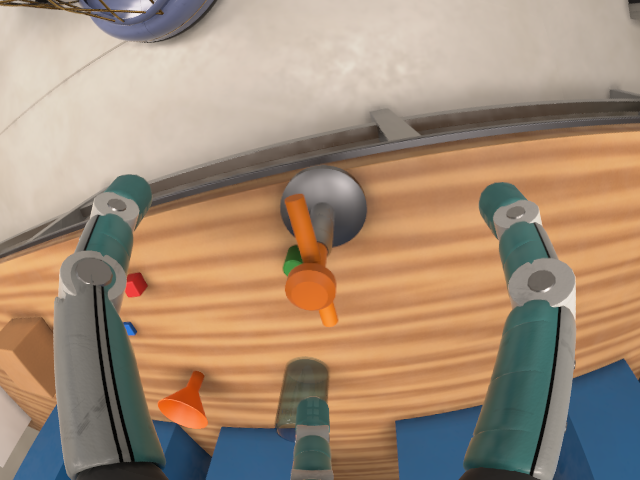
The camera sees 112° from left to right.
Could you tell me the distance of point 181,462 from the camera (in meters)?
0.681

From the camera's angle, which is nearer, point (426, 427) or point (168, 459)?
point (426, 427)

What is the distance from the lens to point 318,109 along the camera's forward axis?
3.665 ft

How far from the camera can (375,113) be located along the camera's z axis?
40.46 inches

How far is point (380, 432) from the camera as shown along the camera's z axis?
2.151ft

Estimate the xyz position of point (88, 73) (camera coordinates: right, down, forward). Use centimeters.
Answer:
(-101.4, -73.0, 105.8)

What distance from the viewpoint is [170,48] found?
1019mm

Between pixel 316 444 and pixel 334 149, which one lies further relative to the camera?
pixel 334 149

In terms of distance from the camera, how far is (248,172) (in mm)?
443

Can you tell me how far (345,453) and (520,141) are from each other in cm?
79.3

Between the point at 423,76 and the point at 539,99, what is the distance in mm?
492

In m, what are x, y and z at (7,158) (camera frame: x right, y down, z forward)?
(-1.838, -0.479, 1.264)

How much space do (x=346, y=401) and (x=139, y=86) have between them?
132.4cm

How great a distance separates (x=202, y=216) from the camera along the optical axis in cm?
42.0

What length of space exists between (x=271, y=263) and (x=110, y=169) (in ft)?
4.176

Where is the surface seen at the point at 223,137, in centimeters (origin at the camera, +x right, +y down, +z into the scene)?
(-37.2, -39.5, 118.8)

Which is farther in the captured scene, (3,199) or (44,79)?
(3,199)

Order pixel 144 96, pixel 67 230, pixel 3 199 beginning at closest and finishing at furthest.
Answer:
pixel 67 230
pixel 144 96
pixel 3 199

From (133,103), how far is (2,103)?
40.28 inches

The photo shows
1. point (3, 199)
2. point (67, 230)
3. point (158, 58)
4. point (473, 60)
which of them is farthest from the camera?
point (3, 199)

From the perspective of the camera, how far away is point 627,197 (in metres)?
0.348

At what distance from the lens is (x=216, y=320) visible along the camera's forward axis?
512 millimetres

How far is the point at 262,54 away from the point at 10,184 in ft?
5.701
